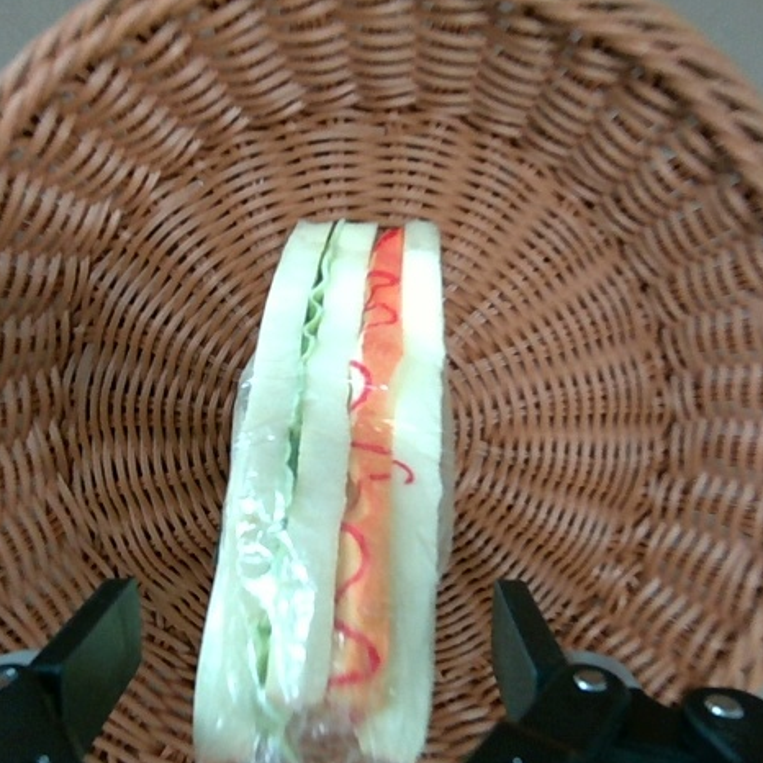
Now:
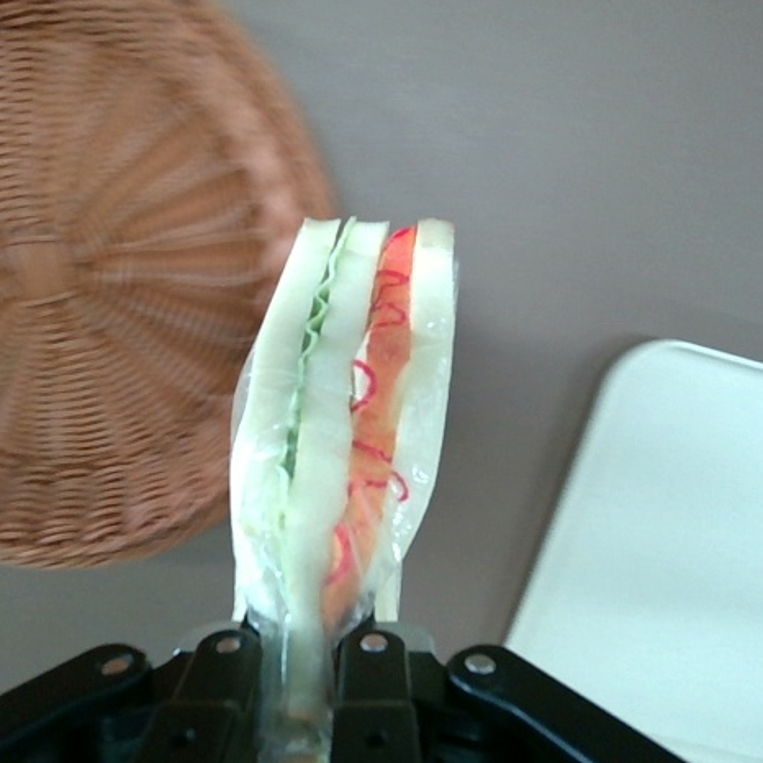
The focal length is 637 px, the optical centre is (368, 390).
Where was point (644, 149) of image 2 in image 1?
out of view
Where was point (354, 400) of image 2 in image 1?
moved
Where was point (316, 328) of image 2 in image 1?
moved
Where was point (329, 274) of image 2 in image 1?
moved
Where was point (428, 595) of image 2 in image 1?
out of view
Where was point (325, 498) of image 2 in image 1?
moved
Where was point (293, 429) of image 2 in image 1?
moved
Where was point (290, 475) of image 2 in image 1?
moved
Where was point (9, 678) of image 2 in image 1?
out of view
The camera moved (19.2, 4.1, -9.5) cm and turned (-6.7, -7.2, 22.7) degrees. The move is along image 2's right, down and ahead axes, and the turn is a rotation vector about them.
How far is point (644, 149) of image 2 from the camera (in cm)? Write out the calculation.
Same point in image 1: out of view, so can't triangulate
Estimated depth ≈ 31.4 cm
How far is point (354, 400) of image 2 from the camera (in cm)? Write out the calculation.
Same point in image 1: it moved, so can't triangulate
Estimated depth ≈ 14.2 cm
